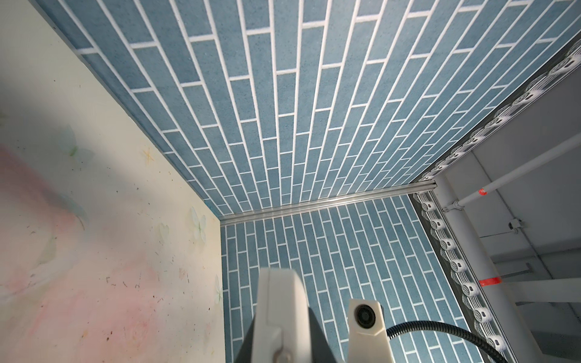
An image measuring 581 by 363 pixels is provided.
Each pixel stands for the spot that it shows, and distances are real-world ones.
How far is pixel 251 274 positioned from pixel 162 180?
0.505 metres

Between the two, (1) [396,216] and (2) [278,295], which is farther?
(1) [396,216]

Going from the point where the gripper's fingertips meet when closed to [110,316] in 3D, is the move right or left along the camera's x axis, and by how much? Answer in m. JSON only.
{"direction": "left", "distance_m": 0.209}

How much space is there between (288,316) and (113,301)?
30.2 cm

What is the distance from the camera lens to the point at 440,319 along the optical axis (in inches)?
27.99

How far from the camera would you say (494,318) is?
0.707 metres

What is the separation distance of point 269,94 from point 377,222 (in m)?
0.694

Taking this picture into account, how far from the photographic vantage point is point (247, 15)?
27.2cm

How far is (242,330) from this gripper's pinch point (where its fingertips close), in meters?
0.749

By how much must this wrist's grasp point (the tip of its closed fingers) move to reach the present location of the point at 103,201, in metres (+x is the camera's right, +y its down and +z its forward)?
(-0.232, -0.048, 0.170)

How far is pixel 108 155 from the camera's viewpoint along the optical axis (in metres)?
0.282

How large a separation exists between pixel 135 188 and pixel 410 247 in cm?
91.3

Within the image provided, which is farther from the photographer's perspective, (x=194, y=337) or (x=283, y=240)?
(x=283, y=240)

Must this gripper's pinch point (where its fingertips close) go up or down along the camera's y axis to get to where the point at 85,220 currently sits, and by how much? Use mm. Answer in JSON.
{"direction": "up", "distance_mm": 28}

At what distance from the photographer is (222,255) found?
2.713ft

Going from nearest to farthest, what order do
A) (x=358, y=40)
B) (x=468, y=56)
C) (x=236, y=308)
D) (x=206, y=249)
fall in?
(x=358, y=40) < (x=468, y=56) < (x=206, y=249) < (x=236, y=308)

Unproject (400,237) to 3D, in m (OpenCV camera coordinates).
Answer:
(0.479, 0.151, 0.827)

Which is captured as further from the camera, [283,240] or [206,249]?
[283,240]

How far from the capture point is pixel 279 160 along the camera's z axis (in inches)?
22.69

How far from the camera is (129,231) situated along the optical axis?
0.993 ft

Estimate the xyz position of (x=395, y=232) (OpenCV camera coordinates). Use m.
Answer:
(0.467, 0.131, 0.837)

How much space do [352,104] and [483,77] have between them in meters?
0.273

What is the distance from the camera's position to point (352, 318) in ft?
0.694

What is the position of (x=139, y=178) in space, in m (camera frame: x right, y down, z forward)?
(-0.243, -0.033, 0.346)

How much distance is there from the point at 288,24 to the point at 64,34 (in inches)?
11.40

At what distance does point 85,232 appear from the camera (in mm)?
232

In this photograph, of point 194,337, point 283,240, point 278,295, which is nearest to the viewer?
point 278,295
